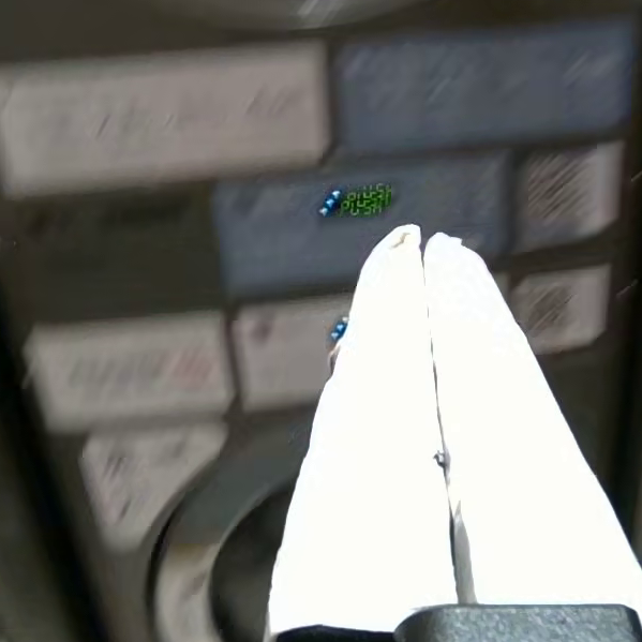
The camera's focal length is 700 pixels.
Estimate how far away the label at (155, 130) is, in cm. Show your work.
True size ≈ 10.9 cm
Endpoints: (150, 56), (160, 182)
Size in pixels = √((160 − 150)² + (182 − 56)²) = 126 px
Depth = focal length × true size ÷ size in pixels = 700 × 10.9 ÷ 126 = 60.6 cm
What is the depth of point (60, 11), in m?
0.57
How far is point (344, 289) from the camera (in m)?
0.71
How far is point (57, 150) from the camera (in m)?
0.62
